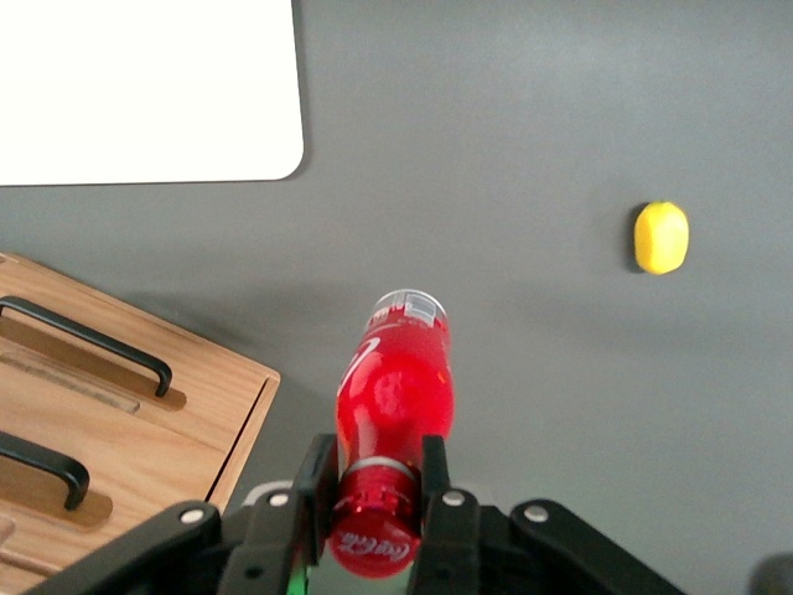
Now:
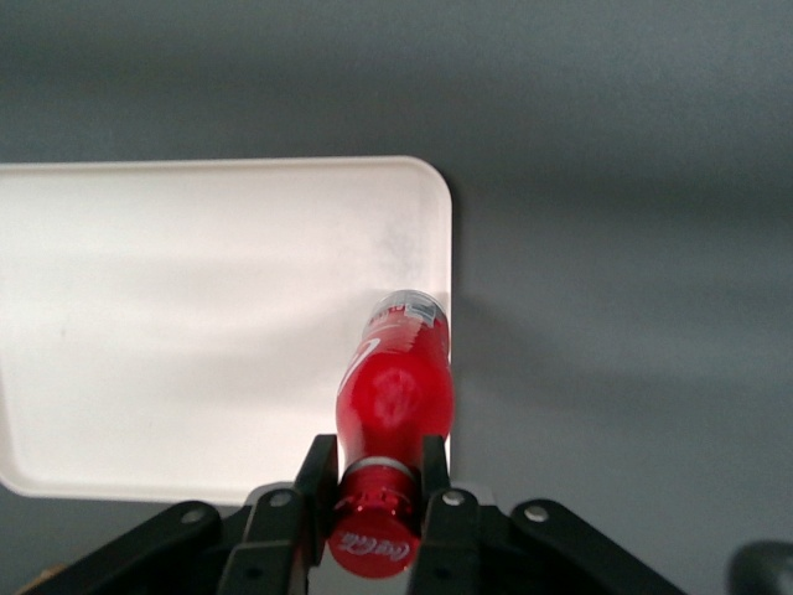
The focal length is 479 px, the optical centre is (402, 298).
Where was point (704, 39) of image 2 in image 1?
out of view
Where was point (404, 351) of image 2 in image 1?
moved
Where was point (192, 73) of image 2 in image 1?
out of view
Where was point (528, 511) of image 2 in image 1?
on the gripper
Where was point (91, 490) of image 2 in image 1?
[23, 181]
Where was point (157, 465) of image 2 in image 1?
[76, 156]
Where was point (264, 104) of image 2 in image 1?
out of view
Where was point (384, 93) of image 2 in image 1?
out of view
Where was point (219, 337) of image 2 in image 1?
[112, 39]
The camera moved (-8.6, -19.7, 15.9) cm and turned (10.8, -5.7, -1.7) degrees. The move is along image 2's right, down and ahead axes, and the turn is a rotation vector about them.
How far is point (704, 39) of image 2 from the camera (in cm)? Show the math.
In image 1: out of view, so can't triangulate
Depth ≈ 30.9 cm
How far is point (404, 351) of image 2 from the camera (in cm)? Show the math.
In image 1: it moved, so can't triangulate
Depth ≈ 18.4 cm
